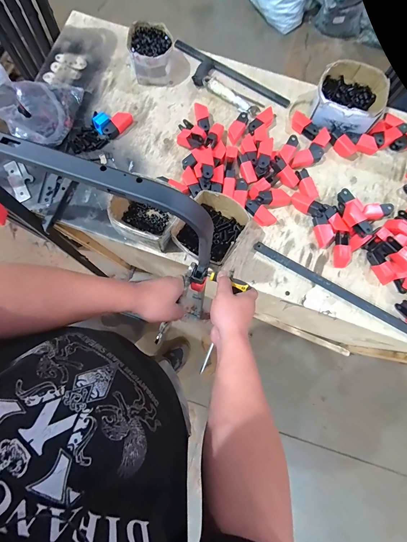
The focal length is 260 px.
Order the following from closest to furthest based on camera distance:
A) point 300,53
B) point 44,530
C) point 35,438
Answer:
1. point 44,530
2. point 35,438
3. point 300,53

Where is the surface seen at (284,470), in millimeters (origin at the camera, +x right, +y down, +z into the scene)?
(94, 232, 304)

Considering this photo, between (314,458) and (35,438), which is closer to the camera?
(35,438)

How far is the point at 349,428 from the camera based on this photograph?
1.38 meters

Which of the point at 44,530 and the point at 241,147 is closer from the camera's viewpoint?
the point at 44,530

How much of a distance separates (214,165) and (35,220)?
501 millimetres

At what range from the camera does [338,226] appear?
2.140 feet

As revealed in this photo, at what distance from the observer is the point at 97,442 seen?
0.806 ft

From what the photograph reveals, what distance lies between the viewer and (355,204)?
663mm

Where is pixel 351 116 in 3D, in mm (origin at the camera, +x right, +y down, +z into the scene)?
(379, -396, 672)

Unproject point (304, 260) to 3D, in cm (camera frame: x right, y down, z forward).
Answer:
(25.5, -2.7, 66.2)

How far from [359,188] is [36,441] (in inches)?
32.87

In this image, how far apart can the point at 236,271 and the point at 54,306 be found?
41.4 centimetres

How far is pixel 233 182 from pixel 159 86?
37.9 centimetres

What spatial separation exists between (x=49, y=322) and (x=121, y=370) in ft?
0.38

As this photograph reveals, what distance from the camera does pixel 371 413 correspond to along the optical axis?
1.39 meters

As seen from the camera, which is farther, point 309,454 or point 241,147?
point 309,454

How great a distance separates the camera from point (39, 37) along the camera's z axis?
817 mm

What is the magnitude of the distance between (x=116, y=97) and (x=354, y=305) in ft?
2.79

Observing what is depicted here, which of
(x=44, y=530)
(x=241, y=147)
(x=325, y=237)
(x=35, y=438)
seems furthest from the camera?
(x=241, y=147)

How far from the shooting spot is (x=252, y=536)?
0.26 m

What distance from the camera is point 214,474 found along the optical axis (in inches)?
11.97

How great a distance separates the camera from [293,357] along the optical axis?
139.5 centimetres
